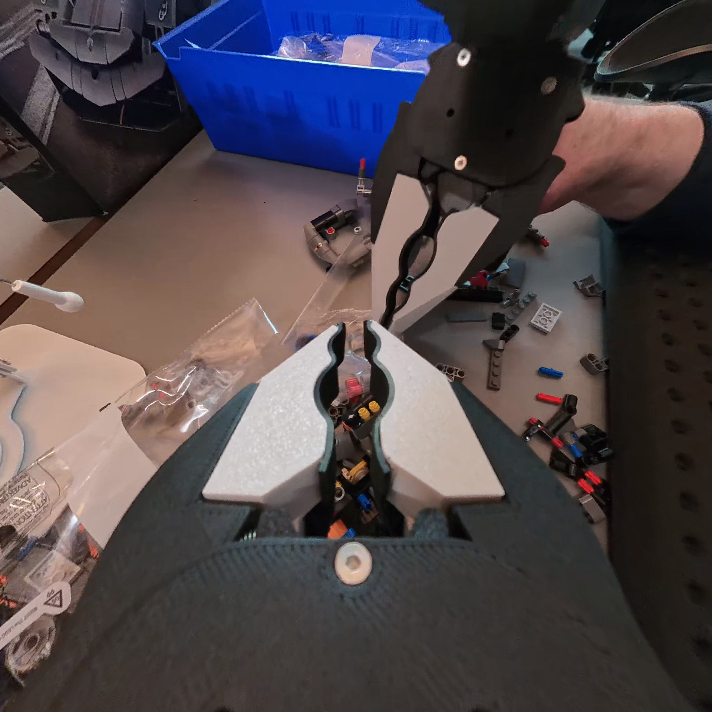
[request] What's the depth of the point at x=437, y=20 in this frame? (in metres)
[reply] About 0.352 m from the camera.
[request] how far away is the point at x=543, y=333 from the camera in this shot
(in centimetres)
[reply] Depth: 24.2 cm.
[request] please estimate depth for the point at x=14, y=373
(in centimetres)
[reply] Roughly 23.1 cm.
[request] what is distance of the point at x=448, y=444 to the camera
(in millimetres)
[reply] Its depth is about 74 mm.
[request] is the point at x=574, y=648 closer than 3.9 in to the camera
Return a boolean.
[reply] true
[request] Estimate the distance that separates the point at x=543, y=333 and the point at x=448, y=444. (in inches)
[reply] Around 8.5 in.
